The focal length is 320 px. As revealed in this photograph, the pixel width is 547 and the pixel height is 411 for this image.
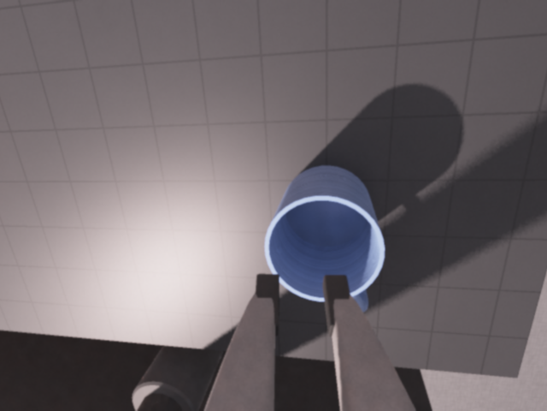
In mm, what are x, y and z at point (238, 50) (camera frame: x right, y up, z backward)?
(-29, 132, -273)

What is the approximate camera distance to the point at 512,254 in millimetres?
291

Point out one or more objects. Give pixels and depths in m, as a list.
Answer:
- mug [325, 235]: 0.313 m

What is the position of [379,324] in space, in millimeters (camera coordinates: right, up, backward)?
(115, -129, -343)

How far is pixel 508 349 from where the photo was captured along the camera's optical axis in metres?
0.326

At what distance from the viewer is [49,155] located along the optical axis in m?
0.343

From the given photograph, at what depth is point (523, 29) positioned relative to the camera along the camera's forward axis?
0.233 meters

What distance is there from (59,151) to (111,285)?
0.541ft

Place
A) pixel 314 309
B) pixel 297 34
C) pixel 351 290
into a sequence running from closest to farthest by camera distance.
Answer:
pixel 351 290
pixel 297 34
pixel 314 309

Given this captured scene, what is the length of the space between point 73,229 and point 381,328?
36.4 centimetres

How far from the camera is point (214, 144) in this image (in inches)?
12.03

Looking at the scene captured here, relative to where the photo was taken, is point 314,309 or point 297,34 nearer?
point 297,34

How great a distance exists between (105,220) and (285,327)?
23.6 centimetres

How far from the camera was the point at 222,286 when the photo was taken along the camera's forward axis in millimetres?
362

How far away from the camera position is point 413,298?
32.5 cm

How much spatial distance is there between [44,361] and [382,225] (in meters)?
0.967

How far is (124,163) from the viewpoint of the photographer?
330 mm

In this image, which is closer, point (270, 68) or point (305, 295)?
point (305, 295)
